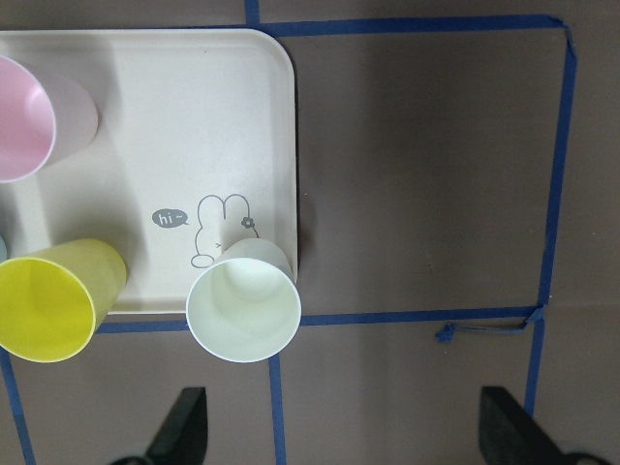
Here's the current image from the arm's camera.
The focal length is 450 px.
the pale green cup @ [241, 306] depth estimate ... 37 cm
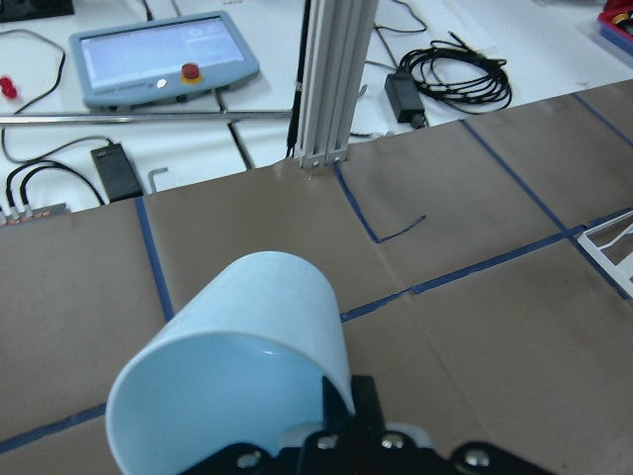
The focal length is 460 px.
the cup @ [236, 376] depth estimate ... 21 cm
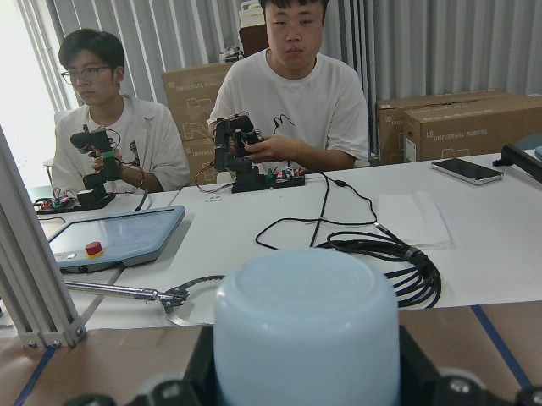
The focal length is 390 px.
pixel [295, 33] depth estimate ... 113 cm
